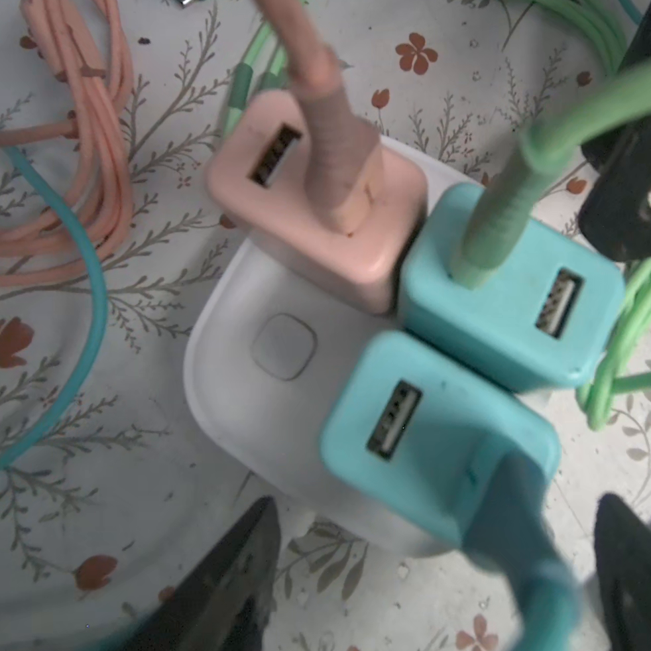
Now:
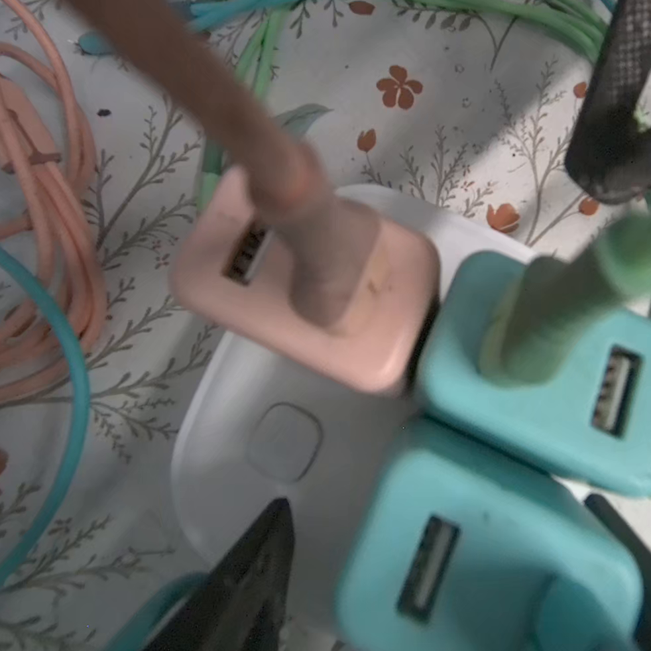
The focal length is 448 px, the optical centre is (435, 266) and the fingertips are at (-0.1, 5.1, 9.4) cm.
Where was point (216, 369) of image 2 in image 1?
[231, 275]
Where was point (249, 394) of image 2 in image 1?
[257, 301]
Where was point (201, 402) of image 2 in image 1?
[216, 301]
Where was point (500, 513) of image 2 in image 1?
[455, 383]
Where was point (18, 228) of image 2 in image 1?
[63, 131]
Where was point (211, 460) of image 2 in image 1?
[221, 352]
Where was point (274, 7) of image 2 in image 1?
out of view
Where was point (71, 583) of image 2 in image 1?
[79, 447]
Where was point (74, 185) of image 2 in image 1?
[114, 102]
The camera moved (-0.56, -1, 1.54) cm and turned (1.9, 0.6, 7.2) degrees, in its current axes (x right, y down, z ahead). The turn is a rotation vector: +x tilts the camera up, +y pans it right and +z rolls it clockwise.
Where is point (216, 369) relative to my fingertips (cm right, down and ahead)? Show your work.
In image 1: (231, 275)
Lens distortion: small, but non-square pixels can throw off triangulation
Depth by eye ≈ 10.7 cm
Right of the camera ≈ -5.2 cm
Down from the camera ≈ 2.3 cm
Offset = (right, down, depth) − fingertips = (-5.2, 2.3, 10.7) − (-0.1, 5.1, 9.4) = (-5.1, -2.8, 1.3) cm
Between the fingers? no
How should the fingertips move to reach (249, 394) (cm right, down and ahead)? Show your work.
In image 1: (257, 301)
Lens distortion: small, but non-square pixels can throw off triangulation
Depth by eye ≈ 10.6 cm
Right of the camera ≈ -4.4 cm
Down from the camera ≈ 2.8 cm
Offset = (right, down, depth) − fingertips = (-4.4, 2.8, 10.6) − (-0.1, 5.1, 9.4) = (-4.3, -2.3, 1.2) cm
Between the fingers? no
